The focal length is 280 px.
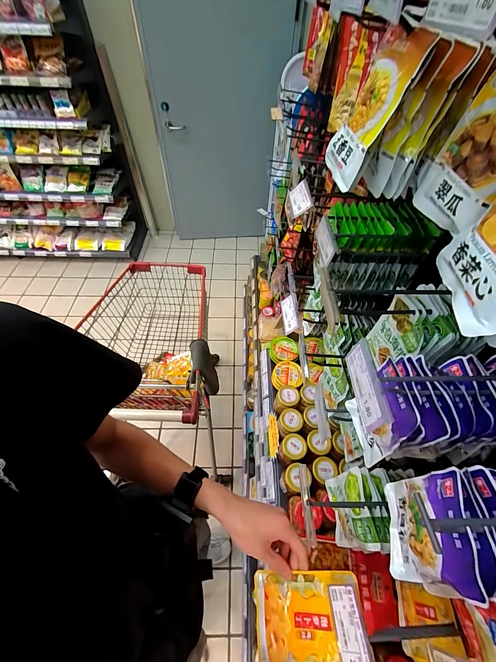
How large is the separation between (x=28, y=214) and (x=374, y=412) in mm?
2568

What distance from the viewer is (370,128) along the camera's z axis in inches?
12.73

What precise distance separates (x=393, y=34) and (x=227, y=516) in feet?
2.133

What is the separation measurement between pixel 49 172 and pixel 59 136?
0.856ft

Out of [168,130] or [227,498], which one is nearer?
[227,498]

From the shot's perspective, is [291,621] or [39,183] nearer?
[291,621]

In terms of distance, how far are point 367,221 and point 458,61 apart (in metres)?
0.307

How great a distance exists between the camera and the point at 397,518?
36.1cm

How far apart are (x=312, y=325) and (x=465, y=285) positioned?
1.869ft

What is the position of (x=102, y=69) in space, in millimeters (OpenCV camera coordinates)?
(-861, -1542, 1659)

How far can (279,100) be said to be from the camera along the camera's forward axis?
116.0cm

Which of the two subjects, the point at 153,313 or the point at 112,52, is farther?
the point at 112,52

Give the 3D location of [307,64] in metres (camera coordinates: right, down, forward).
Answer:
(0.229, -1.022, 1.079)

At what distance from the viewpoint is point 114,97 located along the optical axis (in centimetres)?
178.9

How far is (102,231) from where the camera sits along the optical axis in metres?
2.237

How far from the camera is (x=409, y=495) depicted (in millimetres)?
351

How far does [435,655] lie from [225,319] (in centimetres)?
191.1

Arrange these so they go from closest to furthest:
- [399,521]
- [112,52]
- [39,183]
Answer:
[399,521] → [112,52] → [39,183]

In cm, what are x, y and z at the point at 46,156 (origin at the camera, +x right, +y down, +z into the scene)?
(-121.4, -105.3, 169.4)

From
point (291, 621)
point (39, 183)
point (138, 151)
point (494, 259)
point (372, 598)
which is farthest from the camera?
point (138, 151)

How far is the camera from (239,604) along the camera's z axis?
1.175m

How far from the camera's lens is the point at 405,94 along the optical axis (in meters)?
0.292

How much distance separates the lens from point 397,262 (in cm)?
60.4
